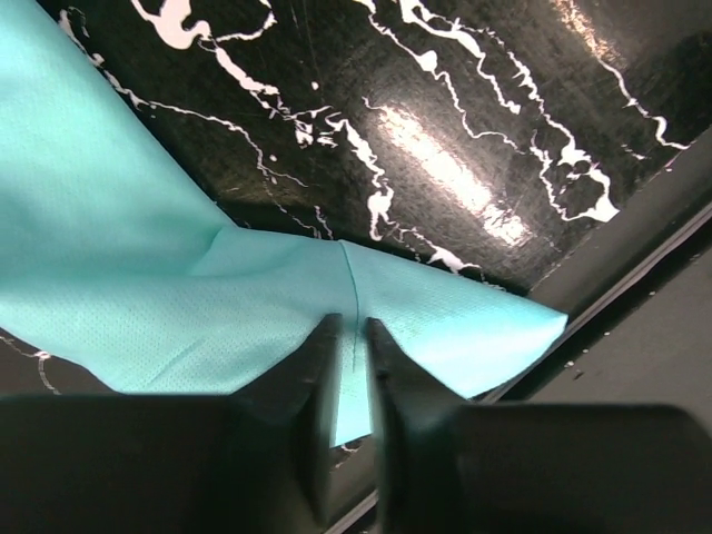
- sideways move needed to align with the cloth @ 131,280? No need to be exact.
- 7 centimetres to the left
